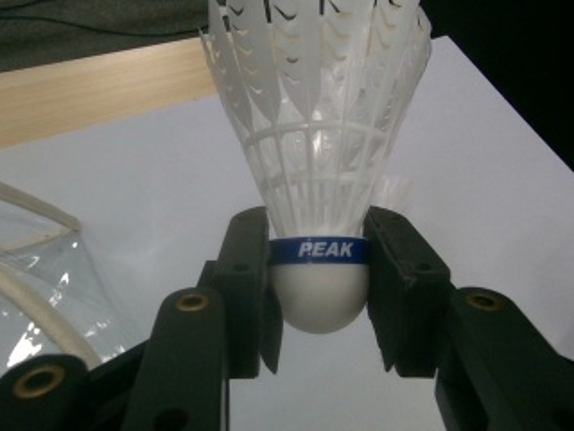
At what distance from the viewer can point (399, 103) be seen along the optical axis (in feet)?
0.300

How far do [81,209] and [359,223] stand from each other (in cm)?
27.7

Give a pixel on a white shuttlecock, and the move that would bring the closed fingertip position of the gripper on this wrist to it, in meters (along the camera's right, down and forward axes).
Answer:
(318, 162), offset (0.000, -0.020, -0.025)

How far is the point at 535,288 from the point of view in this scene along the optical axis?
40.0cm

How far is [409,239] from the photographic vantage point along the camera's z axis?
0.088m

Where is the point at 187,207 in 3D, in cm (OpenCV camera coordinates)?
(-8.5, -0.7, 33.1)

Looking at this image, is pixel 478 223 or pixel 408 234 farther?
pixel 478 223

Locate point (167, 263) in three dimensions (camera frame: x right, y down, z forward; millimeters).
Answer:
(-94, 38, 306)

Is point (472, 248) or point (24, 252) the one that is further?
point (472, 248)

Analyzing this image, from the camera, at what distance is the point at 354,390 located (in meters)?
0.304

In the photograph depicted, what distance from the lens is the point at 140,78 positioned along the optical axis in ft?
1.328

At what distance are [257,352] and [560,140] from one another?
0.686m

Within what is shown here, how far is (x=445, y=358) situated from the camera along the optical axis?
2.91 inches

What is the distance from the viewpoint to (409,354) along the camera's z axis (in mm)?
79

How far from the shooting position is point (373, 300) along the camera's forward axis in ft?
0.302

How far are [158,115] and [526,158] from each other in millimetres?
438

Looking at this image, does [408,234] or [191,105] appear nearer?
[408,234]

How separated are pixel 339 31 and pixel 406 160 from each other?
1.205 feet
